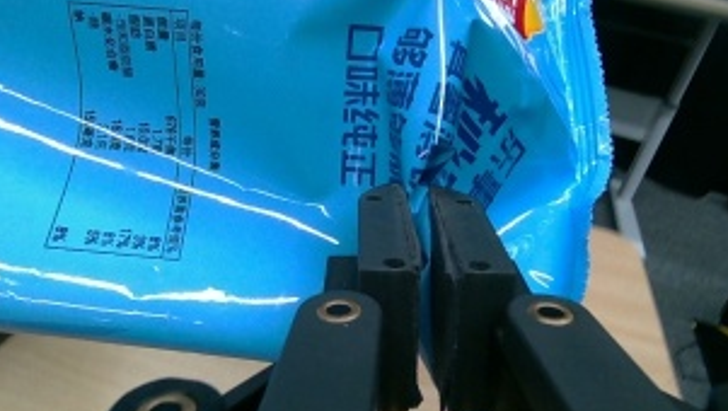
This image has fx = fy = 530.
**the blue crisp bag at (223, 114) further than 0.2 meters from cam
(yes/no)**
No

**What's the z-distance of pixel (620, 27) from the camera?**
~1.619 meters

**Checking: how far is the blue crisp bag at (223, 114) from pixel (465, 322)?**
~0.086 meters

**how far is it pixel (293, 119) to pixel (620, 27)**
~1.776 meters

